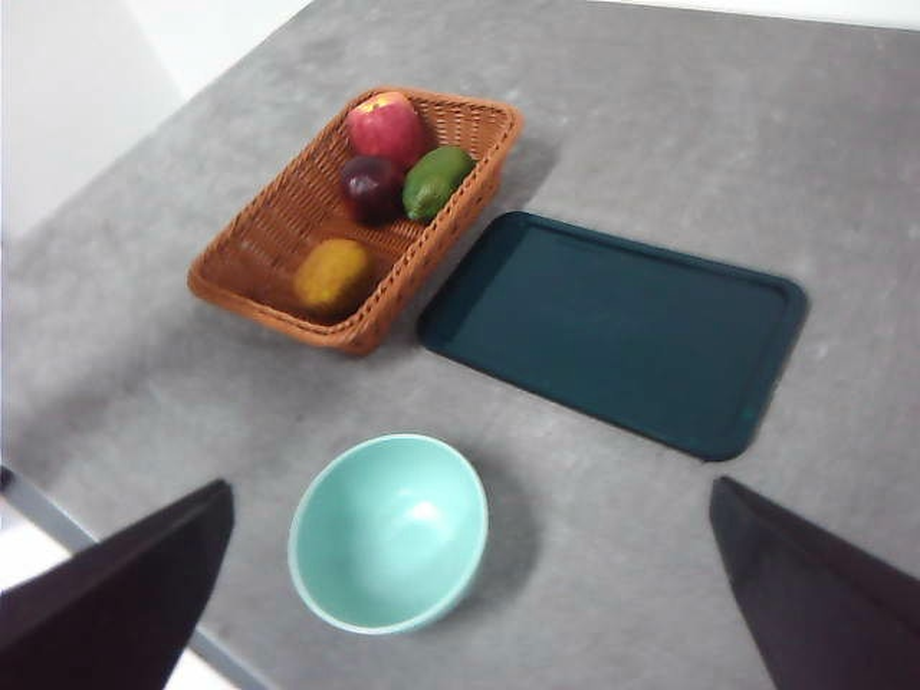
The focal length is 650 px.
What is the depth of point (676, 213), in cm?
55.4
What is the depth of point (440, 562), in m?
0.414
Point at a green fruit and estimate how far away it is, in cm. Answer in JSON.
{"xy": [436, 180], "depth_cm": 55.5}
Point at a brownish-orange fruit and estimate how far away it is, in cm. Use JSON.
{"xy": [335, 275], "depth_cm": 50.2}
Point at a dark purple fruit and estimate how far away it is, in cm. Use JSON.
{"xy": [370, 186], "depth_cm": 56.7}
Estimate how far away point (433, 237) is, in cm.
51.0
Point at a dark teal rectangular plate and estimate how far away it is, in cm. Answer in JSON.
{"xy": [617, 328], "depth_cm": 49.2}
